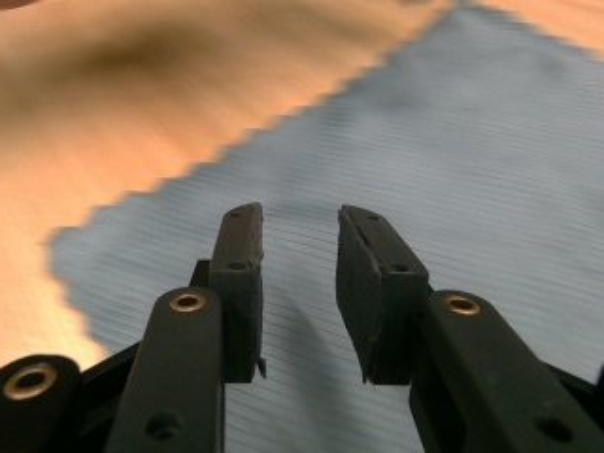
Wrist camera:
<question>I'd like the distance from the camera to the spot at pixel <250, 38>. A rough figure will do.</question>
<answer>21 cm</answer>
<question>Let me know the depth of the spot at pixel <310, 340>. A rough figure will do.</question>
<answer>13 cm</answer>
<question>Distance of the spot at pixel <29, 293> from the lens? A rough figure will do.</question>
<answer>13 cm</answer>
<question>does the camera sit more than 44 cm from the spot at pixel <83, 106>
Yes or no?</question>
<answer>no</answer>
